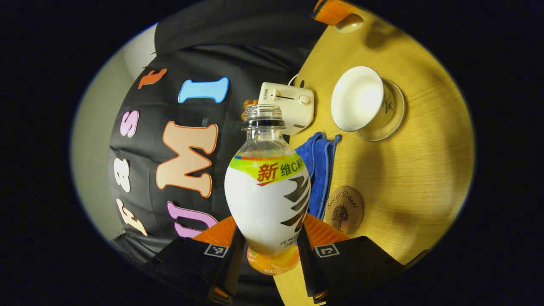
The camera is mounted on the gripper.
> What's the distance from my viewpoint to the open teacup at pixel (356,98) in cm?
approximately 14.1 centimeters
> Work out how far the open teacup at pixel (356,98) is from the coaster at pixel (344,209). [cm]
approximately 18.5 centimeters
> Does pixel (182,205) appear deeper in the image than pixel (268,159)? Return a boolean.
true
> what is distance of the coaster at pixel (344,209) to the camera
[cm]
approximately 17.8 centimeters
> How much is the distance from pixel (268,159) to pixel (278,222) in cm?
approximately 4.5 centimeters
